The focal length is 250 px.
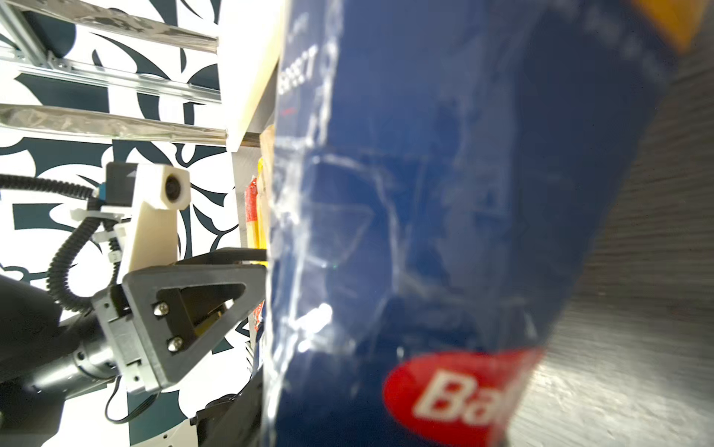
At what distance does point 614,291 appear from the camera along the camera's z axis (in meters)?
0.097

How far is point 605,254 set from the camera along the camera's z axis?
0.322 ft

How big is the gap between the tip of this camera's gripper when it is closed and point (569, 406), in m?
0.107

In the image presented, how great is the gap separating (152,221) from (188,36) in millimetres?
437

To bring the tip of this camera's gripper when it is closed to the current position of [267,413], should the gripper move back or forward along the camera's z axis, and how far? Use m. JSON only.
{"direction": "back", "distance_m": 0.035}

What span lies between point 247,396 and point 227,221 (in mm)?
791

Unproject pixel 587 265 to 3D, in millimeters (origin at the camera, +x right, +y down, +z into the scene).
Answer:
(101, 16, 103)

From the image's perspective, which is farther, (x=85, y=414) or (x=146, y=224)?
(x=85, y=414)

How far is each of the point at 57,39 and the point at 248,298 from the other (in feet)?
2.677

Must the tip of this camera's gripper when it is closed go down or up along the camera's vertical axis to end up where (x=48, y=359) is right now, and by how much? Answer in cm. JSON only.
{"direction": "down", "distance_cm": 3.5}

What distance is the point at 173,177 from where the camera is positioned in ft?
0.589

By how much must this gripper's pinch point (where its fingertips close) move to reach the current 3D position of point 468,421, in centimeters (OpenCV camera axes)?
(3.0, -0.7, -3.6)

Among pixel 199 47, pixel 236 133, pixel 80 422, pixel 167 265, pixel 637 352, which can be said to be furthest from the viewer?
pixel 80 422

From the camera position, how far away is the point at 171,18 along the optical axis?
53.6 cm

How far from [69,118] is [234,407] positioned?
460 mm

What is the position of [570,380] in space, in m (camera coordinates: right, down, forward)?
(0.101, 0.065, 0.111)

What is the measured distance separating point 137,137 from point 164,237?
11.67 inches

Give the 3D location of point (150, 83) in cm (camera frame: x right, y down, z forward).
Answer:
(-52.7, -36.1, 68.4)

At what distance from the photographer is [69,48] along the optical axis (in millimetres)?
577

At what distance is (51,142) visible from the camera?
0.603 meters

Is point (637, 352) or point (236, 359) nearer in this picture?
point (637, 352)

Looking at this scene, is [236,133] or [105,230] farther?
[236,133]

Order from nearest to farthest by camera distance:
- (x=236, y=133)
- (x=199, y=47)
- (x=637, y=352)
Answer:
(x=637, y=352), (x=236, y=133), (x=199, y=47)

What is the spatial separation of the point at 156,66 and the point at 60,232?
17.81 inches

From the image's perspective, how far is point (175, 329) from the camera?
0.155m

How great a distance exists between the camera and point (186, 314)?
0.518ft

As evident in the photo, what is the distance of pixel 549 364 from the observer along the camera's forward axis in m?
0.117
